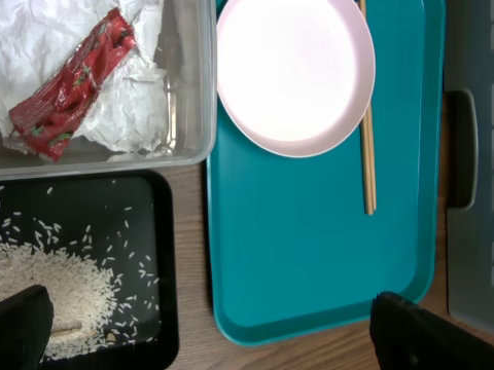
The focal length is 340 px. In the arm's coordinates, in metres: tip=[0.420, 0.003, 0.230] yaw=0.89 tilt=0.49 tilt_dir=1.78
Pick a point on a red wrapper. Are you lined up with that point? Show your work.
Red wrapper: pixel (48, 116)
Going straight down, the gripper lands at: (133, 201)
Error right in the image ≈ -0.064 m
Error up in the image ≈ 0.071 m
Image right, in the arm's axes = (cos(yaw), sin(yaw)) = (cos(0.89), sin(0.89)) = (0.629, 0.777)
Image up, in the arm's axes = (-sin(yaw), cos(yaw)) = (-0.777, 0.629)
Move = error right × image right + error up × image up = -0.064 × (0.629, 0.777) + 0.071 × (-0.777, 0.629) = (-0.095, -0.005) m
Goal = tip + move = (0.420, 0.003) + (-0.095, -0.005) = (0.325, -0.002) m
Length of the move = √((-0.095)² + (-0.005)²) = 0.095 m
Lined up (within 0.02 m)? 0.095 ≥ 0.02, so no
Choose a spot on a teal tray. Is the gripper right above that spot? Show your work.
Teal tray: pixel (307, 256)
Going straight down, the gripper lands at: (133, 201)
Error right in the image ≈ 0.196 m
Error up in the image ≈ -0.070 m
Image right, in the arm's axes = (cos(yaw), sin(yaw)) = (cos(0.89), sin(0.89)) = (0.629, 0.777)
Image up, in the arm's axes = (-sin(yaw), cos(yaw)) = (-0.777, 0.629)
Move = error right × image right + error up × image up = 0.196 × (0.629, 0.777) + (-0.070) × (-0.777, 0.629) = (0.178, 0.108) m
Goal = tip + move = (0.420, 0.003) + (0.178, 0.108) = (0.598, 0.111) m
Length of the move = √(0.178² + 0.108²) = 0.208 m
Lined up (within 0.02 m)? 0.208 ≥ 0.02, so no
